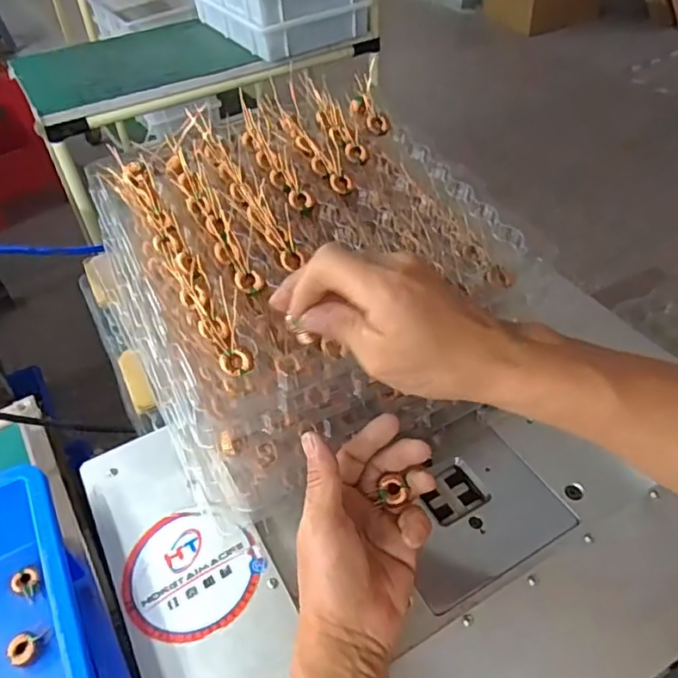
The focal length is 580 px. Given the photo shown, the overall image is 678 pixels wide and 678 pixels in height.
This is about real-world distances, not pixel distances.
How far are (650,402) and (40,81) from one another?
4.364 feet

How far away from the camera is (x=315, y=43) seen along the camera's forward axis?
124.5cm

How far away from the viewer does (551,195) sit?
2003 mm

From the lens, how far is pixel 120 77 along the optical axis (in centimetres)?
122.3

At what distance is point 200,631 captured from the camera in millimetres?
391

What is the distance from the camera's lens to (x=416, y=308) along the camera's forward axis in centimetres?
30.5

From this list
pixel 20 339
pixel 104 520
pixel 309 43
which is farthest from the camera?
pixel 20 339

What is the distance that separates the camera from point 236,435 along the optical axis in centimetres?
40.9

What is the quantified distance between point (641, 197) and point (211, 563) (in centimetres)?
155.6

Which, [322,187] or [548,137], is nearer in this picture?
[322,187]

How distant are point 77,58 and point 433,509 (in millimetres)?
1197

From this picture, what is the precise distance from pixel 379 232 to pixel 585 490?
10.38 inches

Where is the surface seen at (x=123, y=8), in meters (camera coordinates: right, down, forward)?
(-0.725, -1.112, 1.967)

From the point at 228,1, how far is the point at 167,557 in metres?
1.202

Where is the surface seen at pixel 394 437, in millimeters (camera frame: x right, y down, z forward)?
(38, 67, 401)

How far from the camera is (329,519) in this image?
0.357m

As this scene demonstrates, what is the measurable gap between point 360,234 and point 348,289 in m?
0.175

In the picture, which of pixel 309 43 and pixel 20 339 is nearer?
pixel 309 43

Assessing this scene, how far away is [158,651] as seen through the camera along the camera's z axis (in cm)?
38.2

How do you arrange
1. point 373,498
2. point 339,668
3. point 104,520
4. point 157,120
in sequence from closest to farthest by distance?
point 339,668 < point 373,498 < point 104,520 < point 157,120

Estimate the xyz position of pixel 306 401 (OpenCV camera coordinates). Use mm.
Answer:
(-24, 46, 435)

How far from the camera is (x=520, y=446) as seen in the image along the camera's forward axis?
0.488m

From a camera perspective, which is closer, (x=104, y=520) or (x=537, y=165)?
(x=104, y=520)
